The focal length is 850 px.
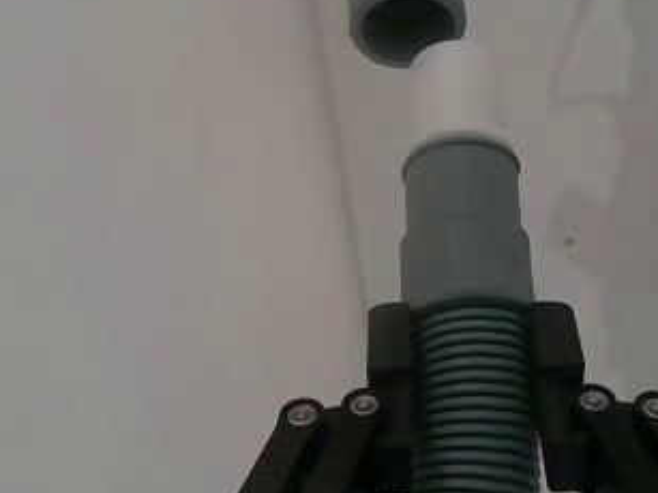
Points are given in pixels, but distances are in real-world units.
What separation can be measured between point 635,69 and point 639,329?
4.57 inches

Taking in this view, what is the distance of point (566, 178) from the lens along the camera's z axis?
1.208ft

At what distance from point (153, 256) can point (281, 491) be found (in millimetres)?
373

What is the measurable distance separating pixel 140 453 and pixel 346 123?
0.755 ft

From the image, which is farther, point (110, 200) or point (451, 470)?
point (110, 200)

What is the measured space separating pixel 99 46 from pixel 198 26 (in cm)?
7.7

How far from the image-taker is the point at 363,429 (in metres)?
0.149

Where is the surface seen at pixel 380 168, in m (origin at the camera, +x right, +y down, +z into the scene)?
(0.030, -0.045, 0.487)

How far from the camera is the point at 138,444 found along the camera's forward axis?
42.6cm

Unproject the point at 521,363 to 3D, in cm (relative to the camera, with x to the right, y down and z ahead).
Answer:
(3.7, 2.2, 15.7)

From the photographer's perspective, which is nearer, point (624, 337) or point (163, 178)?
point (624, 337)

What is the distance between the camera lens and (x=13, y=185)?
1.547ft

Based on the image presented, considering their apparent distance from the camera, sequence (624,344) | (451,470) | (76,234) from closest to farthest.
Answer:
(451,470) < (624,344) < (76,234)

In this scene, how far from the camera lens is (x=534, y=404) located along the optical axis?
15.4 cm

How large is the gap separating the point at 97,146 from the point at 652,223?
334 mm

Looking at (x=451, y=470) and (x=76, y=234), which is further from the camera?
(x=76, y=234)

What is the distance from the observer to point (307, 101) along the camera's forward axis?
0.578m

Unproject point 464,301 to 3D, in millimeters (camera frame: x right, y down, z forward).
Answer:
(26, 11, 162)

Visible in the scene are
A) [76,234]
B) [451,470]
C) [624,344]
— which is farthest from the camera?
[76,234]

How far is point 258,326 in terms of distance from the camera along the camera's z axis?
1.699ft

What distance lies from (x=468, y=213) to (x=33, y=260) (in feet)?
1.092

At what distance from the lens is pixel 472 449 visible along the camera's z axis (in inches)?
5.89

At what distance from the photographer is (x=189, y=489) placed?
16.87 inches
